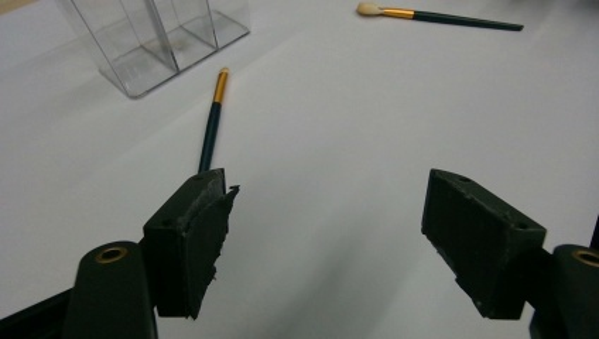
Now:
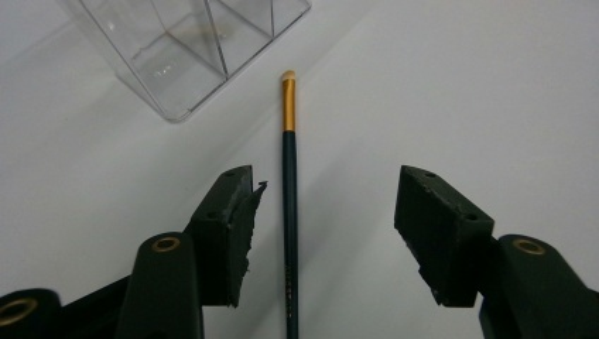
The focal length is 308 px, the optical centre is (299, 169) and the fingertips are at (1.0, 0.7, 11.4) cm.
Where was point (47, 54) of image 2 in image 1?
[53, 58]
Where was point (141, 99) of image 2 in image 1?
[113, 85]
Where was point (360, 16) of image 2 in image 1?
[287, 37]
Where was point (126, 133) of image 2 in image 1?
[96, 105]
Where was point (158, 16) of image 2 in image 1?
[137, 36]
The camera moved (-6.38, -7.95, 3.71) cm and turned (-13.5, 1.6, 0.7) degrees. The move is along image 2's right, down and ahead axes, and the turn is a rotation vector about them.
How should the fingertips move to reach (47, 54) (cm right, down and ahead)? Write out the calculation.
Match in image 1: (53, 58)
Lens distortion: small
Corrected for the turn = (53, 58) rotated by (13.5, -1.6, -0.7) degrees = (4, -34)
Shift in y = -34 - 54 = -88 px
Pixels from centre = -34 - 169 = -203 px
Depth = (focal length * move down - pixels from centre * move ahead) / shift = (308 * (-7.95) - (-203) * 3.71) / (-88) = (-2448.6 - (-753.13)) / (-88) = -1695.47 / (-88) = 19.3 cm
Right of the camera ~ -16.0 cm
Down from the camera ~ -7.3 cm
Offset = (right, down, depth) - fingertips = (-16.0, -7.3, 19.3) - (1.0, 0.7, 11.4) = (-17.0, -8.0, 7.9) cm
Would closing now pinch that exact spot? no
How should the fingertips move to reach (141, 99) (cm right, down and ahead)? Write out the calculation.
Match in image 1: (113, 85)
Lens distortion: small
Corrected for the turn = (113, 85) rotated by (13.5, -1.6, -0.7) degrees = (80, 0)
Shift in y = 0 - 99 = -99 px
Pixels from centre = 0 - 169 = -169 px
Depth = (focal length * move down - pixels from centre * move ahead) / shift = (308 * (-7.95) - (-169) * 3.71) / (-99) = (-2448.6 - (-626.99)) / (-99) = -1821.61 / (-99) = 18.4 cm
Right of the camera = (x - centre x) * depth / focal length = (141 - 299) * 18.4 / 308 = -9.4 cm
Down from the camera = (y - centre y) * depth / focal length = (99 - 169) * 18.4 / 308 = -4.2 cm
Offset = (right, down, depth) - fingertips = (-9.4, -4.2, 18.4) - (1.0, 0.7, 11.4) = (-10.4, -4.9, 7.0) cm
Would closing now pinch that exact spot? no
